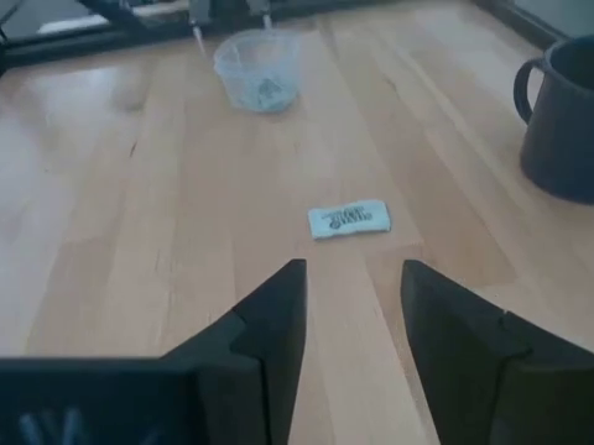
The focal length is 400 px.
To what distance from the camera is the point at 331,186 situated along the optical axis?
34.4 centimetres

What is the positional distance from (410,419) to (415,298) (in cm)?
14.8

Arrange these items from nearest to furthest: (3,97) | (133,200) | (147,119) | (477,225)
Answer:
(477,225) → (133,200) → (147,119) → (3,97)

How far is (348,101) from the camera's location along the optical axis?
17.17 inches

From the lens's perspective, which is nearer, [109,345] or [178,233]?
[109,345]

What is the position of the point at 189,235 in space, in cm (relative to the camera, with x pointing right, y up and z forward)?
(-8.5, -1.0, 32.5)

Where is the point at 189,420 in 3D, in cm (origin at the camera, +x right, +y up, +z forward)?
(-1.0, -1.8, 3.7)

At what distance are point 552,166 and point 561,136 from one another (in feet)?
0.084

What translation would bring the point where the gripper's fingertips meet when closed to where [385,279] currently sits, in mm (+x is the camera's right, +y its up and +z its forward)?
(44, -20, 163)

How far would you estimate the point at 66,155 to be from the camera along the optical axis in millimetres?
431

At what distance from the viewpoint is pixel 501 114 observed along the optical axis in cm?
38.7

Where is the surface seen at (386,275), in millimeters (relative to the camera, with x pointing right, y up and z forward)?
(62, -36, 273)

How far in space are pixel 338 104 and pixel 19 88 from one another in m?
0.448

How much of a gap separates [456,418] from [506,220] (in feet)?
0.843

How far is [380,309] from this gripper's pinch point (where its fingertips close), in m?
0.157

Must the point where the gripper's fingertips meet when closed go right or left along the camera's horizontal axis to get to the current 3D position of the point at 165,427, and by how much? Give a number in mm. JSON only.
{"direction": "left", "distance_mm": 28}

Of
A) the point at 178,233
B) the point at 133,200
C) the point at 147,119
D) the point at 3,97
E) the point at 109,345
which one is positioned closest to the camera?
the point at 109,345

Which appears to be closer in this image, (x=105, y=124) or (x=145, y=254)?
(x=145, y=254)

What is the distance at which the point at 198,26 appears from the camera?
2.039 feet

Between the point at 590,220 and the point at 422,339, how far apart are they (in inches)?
10.67

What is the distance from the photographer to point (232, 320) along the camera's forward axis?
72 millimetres

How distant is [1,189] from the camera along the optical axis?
402 millimetres

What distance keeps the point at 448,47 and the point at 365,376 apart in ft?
1.439

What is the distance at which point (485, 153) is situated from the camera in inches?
13.74

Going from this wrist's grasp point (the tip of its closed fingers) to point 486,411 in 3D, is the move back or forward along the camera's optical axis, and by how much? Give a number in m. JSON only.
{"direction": "back", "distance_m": 0.047}

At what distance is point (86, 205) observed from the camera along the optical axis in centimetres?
36.7

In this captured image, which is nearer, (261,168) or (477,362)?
(477,362)
